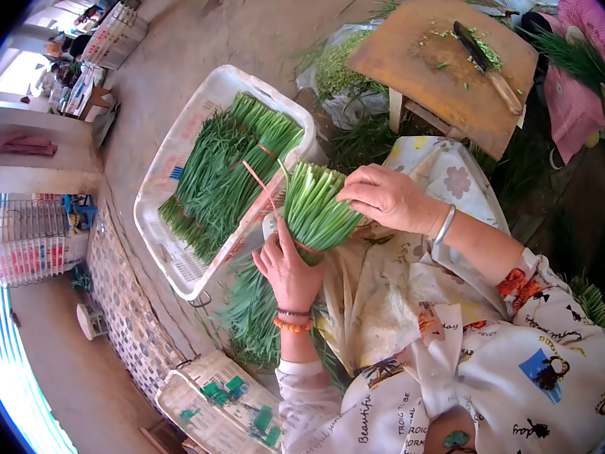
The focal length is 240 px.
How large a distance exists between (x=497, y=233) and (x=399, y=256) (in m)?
0.237

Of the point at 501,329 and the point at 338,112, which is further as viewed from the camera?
the point at 338,112

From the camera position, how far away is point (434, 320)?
0.228 metres

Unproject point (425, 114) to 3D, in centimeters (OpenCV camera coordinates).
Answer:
(32.0, -30.3, 50.6)

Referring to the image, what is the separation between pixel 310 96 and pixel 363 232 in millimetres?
676

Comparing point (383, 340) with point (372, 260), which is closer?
point (383, 340)

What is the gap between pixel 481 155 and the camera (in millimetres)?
596

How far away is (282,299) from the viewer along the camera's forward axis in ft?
1.101

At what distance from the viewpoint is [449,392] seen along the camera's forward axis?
12.9 cm

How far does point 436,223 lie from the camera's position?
9.59 inches

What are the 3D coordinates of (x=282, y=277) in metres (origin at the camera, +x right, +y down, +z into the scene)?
(-0.030, 0.073, 0.336)

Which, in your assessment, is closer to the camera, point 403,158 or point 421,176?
point 421,176

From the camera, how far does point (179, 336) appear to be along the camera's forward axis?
1.250 m

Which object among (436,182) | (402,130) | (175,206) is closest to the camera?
(436,182)

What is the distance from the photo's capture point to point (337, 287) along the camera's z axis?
1.392 ft

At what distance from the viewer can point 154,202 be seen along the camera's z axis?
830 millimetres

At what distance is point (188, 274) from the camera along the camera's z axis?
2.594 ft

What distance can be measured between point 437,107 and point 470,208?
20.6 cm

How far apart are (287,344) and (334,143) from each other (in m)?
0.735

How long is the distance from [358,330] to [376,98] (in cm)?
77.0

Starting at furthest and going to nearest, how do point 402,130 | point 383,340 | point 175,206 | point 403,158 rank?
point 175,206
point 402,130
point 403,158
point 383,340

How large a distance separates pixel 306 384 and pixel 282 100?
0.605 m

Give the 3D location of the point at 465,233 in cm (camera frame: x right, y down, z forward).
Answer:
(19.2, 0.8, 22.8)
